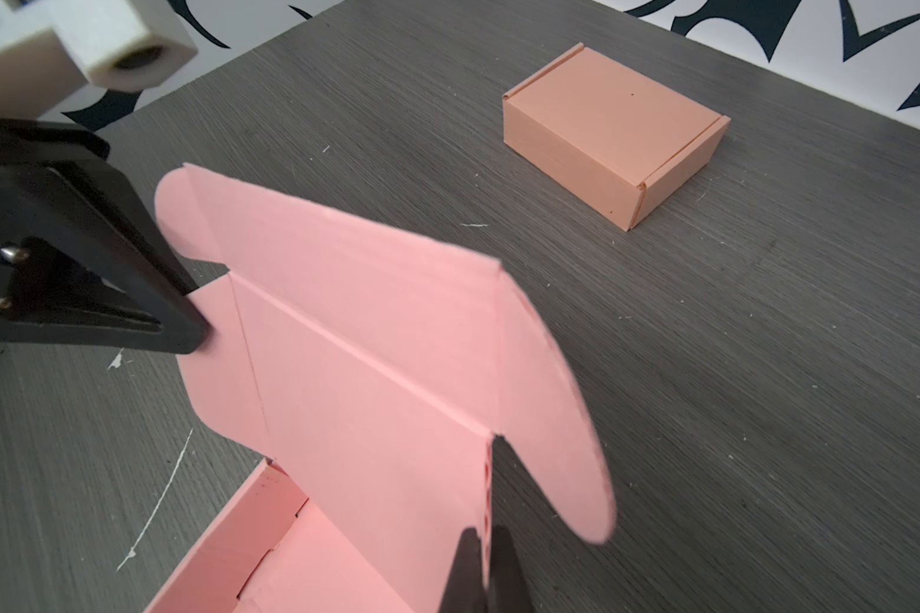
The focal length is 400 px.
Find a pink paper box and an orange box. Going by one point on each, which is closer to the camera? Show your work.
Pink paper box: pixel (378, 352), depth ≈ 10.9 cm
Orange box: pixel (603, 127), depth ≈ 31.5 cm
Compare the depths: 10.9 < 31.5
Closer: pink paper box
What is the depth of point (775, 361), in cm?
25.4
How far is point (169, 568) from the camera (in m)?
0.230
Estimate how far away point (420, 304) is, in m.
0.089
